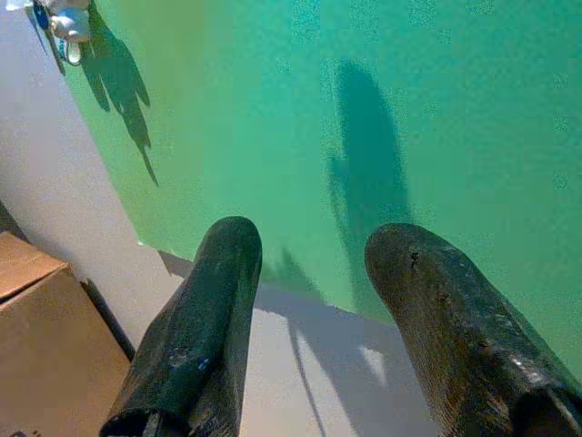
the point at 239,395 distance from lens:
7.3 centimeters
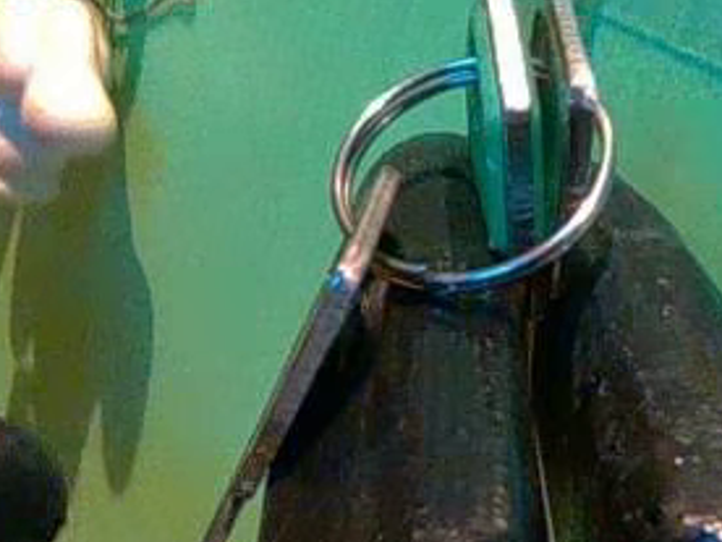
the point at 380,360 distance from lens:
7.0 centimeters
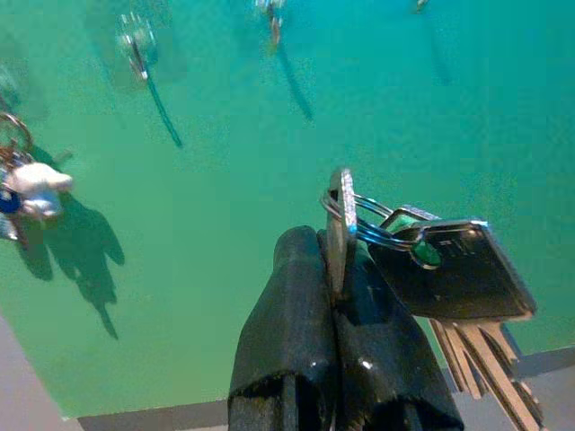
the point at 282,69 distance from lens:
23.8 centimeters
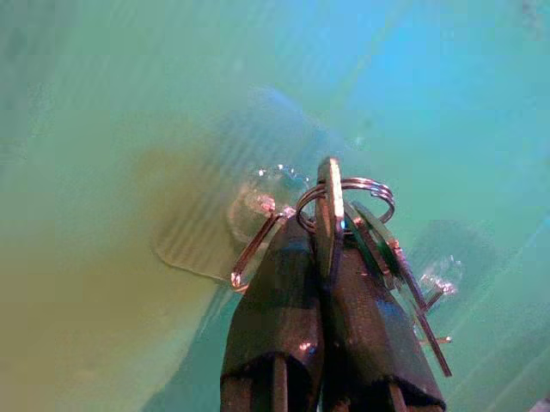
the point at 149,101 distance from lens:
7.9 centimeters
